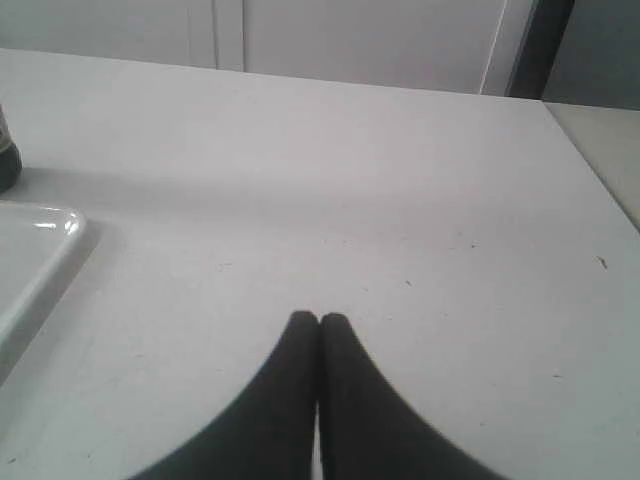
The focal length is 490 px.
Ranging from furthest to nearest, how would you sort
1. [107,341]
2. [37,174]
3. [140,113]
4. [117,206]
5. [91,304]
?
1. [140,113]
2. [37,174]
3. [117,206]
4. [91,304]
5. [107,341]

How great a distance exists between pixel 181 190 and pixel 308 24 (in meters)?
0.740

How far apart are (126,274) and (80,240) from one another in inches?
2.09

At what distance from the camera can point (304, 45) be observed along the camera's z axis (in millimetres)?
1094

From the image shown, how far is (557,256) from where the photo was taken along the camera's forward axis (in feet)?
1.350

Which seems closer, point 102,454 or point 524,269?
point 102,454

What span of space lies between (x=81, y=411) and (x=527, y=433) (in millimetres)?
248

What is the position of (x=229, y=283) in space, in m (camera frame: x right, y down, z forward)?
(-0.065, 0.047, 0.359)

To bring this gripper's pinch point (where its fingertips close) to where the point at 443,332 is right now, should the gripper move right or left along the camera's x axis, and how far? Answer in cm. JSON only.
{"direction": "right", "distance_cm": 8.5}

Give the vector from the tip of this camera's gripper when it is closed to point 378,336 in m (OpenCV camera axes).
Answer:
(0.041, 0.046, 0.209)

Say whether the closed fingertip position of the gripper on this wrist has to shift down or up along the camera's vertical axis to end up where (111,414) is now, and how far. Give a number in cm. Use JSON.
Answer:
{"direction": "down", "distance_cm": 7.5}

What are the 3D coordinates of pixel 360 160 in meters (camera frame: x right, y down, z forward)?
(0.044, -0.063, 0.522)

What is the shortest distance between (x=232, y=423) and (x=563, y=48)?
1104 mm

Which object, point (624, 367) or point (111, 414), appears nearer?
point (111, 414)

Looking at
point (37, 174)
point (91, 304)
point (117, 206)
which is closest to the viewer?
point (91, 304)

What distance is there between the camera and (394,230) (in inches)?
16.75

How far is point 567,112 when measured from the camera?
2.195 ft

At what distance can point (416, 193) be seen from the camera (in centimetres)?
47.7

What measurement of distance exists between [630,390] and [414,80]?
2.967ft

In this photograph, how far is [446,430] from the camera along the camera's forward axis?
27.9 centimetres

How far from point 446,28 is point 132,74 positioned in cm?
67.6

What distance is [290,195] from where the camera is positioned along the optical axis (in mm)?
458

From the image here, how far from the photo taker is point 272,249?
1.291 feet

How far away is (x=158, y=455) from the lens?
0.256 meters

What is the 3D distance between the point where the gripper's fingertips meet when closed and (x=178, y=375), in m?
0.203

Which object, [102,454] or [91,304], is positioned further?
[91,304]

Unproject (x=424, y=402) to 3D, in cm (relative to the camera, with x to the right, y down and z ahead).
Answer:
(6.2, 10.8, 29.2)
